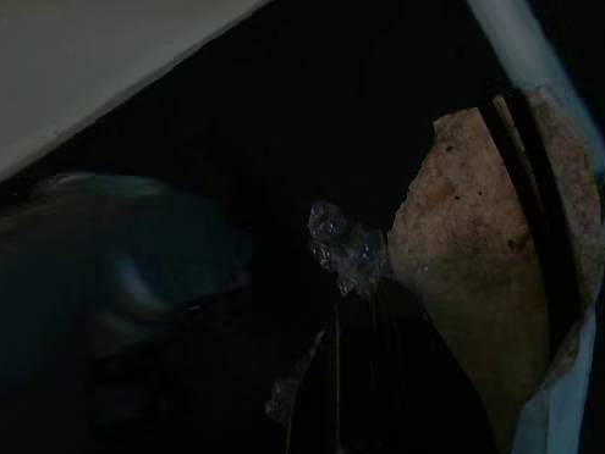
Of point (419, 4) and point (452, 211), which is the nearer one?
point (452, 211)

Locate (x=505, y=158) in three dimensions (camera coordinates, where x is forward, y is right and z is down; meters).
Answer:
(0.103, 0.043, -0.015)

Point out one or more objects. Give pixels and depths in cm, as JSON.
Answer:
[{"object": "brown scrap", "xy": [489, 259], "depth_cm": 10.2}]

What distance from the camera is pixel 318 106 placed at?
0.657 m

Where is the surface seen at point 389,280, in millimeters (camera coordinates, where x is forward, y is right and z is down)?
(111, 20, 12)

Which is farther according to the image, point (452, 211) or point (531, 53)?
point (531, 53)

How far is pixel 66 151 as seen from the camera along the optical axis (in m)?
0.699

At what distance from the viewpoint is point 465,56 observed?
64.1 cm

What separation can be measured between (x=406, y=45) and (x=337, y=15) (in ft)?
0.330

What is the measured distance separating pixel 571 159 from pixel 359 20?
0.616 meters

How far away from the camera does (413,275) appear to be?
10.9 centimetres

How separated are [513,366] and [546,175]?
0.131 ft

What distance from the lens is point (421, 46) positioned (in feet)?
2.123

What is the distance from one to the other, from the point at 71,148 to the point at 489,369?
709 millimetres

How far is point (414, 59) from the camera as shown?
0.648 metres

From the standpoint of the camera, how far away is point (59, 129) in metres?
0.706

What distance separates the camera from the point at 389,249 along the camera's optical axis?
0.116 meters
